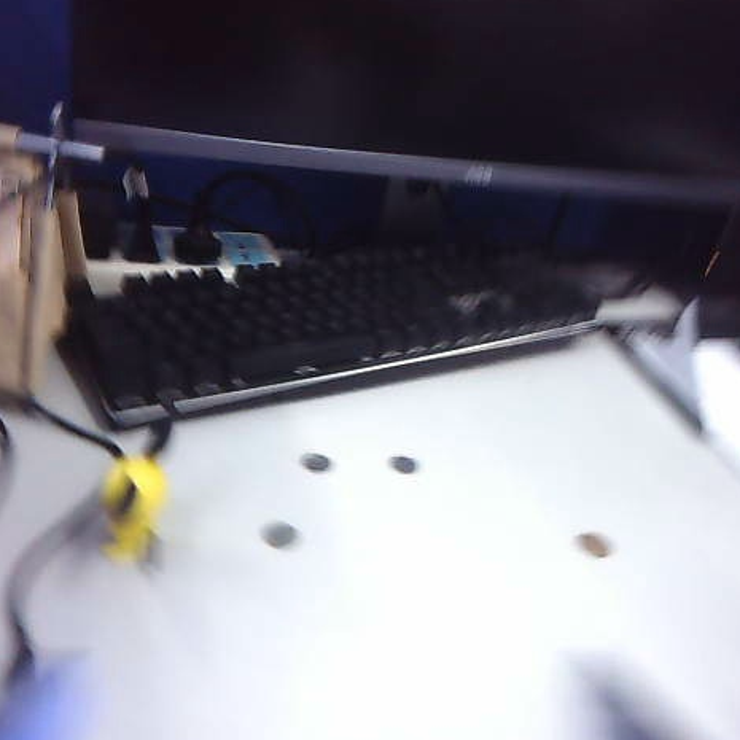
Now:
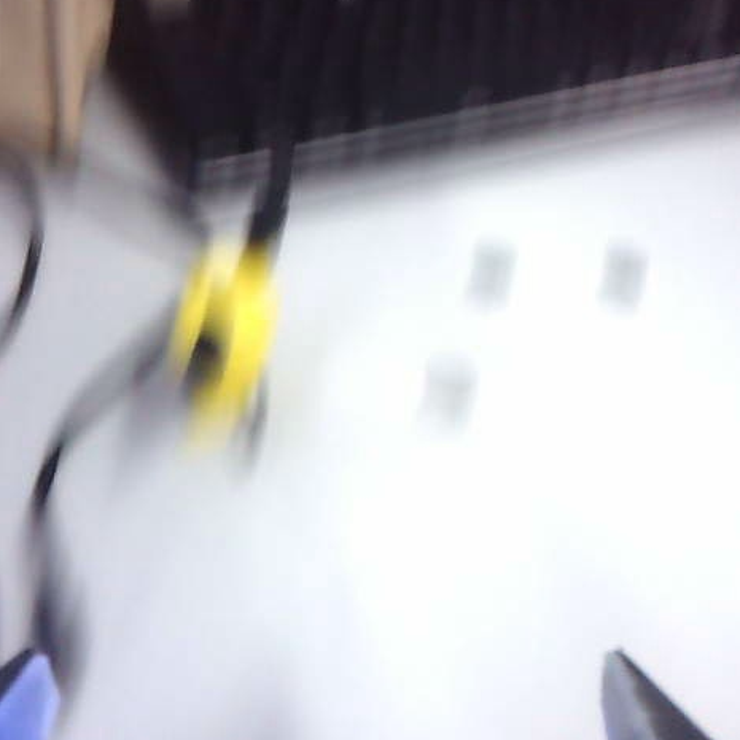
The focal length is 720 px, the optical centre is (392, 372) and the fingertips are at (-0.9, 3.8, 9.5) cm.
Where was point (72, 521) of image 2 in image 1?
[36, 614]
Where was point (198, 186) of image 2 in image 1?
[116, 425]
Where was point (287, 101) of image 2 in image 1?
[178, 372]
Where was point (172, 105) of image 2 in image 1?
[102, 377]
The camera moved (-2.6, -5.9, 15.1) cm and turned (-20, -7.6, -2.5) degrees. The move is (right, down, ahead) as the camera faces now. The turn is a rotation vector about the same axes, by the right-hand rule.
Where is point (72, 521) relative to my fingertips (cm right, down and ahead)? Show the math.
In image 1: (36, 614)
Lens distortion: small
Without the rotation = (36, 614) rotated by (20, 7.6, 2.5) degrees = (158, 336)
Disparity in y = 336 − 521 = -185 px
Pixels from centre = 336 − 372 = -36 px
Depth = (focal length × move down − pixels from centre × move ahead) ÷ disparity = (720 × (-5.9) − (-36) × 15.1) ÷ (-185) = (-4248 − (-543.6)) ÷ (-185) = -3704.4 ÷ (-185) = 20.0 cm
Right of the camera = (x − centre x) × depth ÷ focal length = (72 − 392) × 20.0 ÷ 720 = -8.9 cm
Down from the camera = (y − centre y) × depth ÷ focal length = (521 − 372) × 20.0 ÷ 720 = 4.1 cm
Offset = (right, down, depth) − fingertips = (-8.9, 4.1, 20.0) − (-0.9, 3.8, 9.5) = (-8.0, 0.3, 10.5) cm
Would closing now pinch that exact spot? no
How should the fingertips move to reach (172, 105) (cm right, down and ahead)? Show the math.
In image 1: (102, 377)
Lens distortion: small, but the shift is too small to rely on once the turn is undone
Depth by eye ≈ 28.5 cm
Right of the camera = (x − centre x) × depth ÷ focal length = (172 − 392) × 28.5 ÷ 720 = -8.7 cm
Down from the camera = (y − centre y) × depth ÷ focal length = (105 − 372) × 28.5 ÷ 720 = -10.6 cm
Offset = (right, down, depth) − fingertips = (-8.7, -10.6, 28.5) − (-0.9, 3.8, 9.5) = (-7.8, -14.4, 19.0) cm
Would closing now pinch that exact spot? no
